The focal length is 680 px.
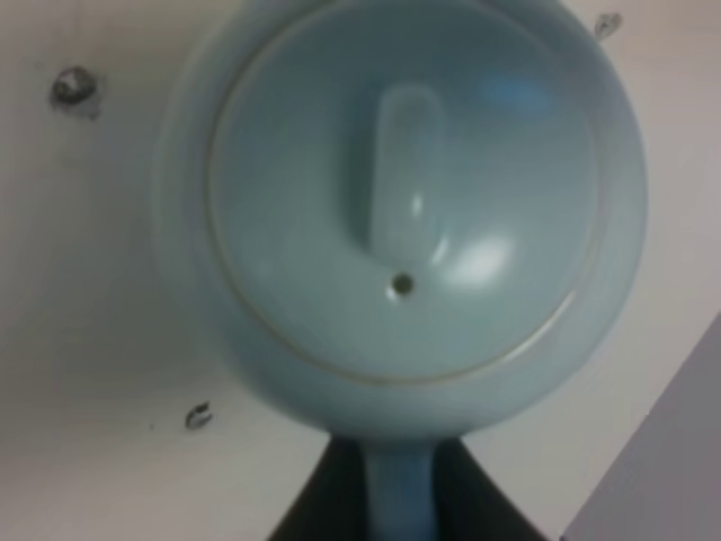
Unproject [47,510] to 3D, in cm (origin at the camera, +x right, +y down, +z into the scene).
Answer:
(-9.6, 7.3, 21.2)

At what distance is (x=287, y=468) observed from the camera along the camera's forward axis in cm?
25.9

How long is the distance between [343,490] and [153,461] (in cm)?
14.7

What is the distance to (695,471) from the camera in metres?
0.469

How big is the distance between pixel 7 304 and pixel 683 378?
0.360 meters

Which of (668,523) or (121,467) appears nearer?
(121,467)

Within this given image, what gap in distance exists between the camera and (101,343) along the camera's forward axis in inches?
7.61

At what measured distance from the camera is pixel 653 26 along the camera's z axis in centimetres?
24.5

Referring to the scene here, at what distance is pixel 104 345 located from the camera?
19.4 centimetres

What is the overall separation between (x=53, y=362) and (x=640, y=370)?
29.4 cm

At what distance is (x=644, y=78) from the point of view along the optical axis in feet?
0.838

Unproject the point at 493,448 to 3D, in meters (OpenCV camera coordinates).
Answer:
(0.062, 0.084, 0.330)

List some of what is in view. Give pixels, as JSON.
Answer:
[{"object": "teapot", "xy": [400, 214]}]

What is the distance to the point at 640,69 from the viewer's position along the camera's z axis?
0.252 metres

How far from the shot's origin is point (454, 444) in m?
0.111

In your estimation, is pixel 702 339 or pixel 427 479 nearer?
pixel 427 479

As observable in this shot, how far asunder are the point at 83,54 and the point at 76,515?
0.143 m

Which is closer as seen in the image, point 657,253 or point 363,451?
point 363,451
